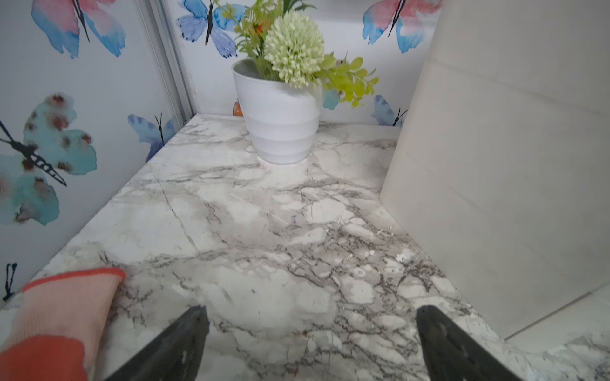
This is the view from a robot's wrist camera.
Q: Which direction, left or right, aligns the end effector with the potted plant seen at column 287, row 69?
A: Left, that's it.
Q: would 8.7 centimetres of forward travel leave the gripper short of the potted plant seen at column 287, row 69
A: yes
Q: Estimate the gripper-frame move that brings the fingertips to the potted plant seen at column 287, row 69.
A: Go 2.1 centimetres left, 9.6 centimetres up and 18.1 centimetres forward.
